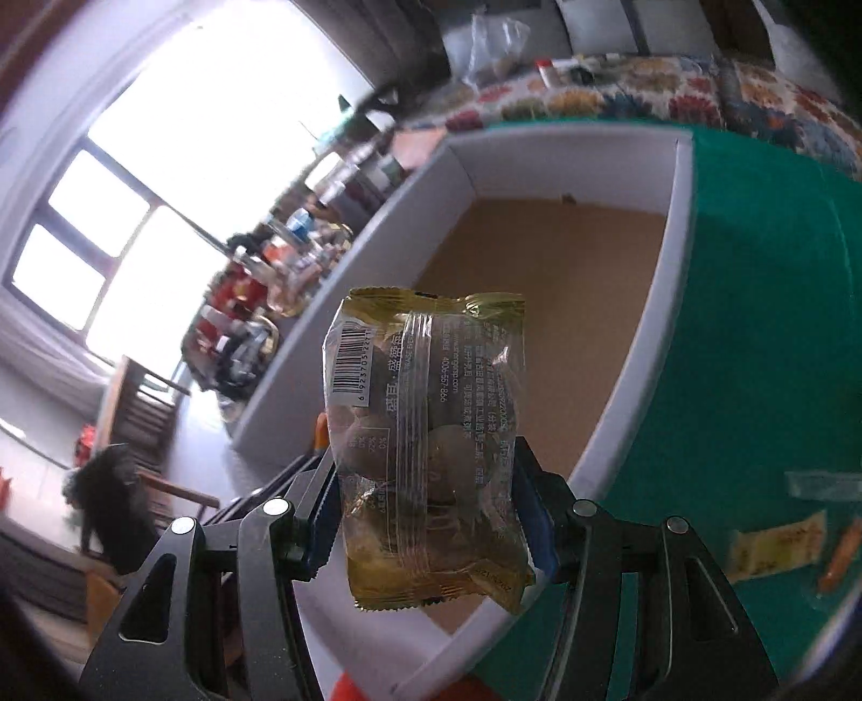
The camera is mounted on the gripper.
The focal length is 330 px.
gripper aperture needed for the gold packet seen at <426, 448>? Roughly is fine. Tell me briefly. I'd estimate 50 mm.
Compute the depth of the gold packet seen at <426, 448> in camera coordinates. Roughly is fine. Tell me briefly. I'd say 85 mm.
